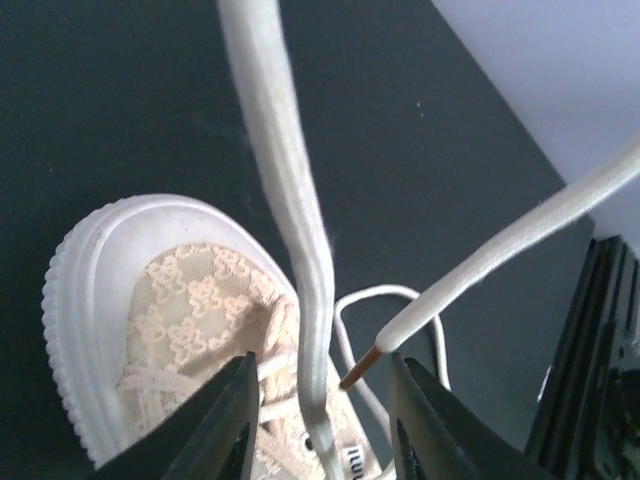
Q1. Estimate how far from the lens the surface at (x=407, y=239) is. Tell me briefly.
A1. In this image, the depth of the surface at (x=407, y=239) is roughly 30.4 centimeters.

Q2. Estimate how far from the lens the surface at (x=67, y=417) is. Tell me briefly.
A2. In this image, the depth of the surface at (x=67, y=417) is roughly 14.8 centimeters.

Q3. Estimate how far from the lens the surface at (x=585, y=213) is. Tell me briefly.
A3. In this image, the depth of the surface at (x=585, y=213) is roughly 54.8 centimeters.

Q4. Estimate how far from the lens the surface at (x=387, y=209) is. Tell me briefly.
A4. In this image, the depth of the surface at (x=387, y=209) is roughly 30.5 centimeters.

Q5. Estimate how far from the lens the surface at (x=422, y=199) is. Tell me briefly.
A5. In this image, the depth of the surface at (x=422, y=199) is roughly 33.7 centimeters.

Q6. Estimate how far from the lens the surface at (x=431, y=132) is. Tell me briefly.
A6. In this image, the depth of the surface at (x=431, y=132) is roughly 39.4 centimeters.

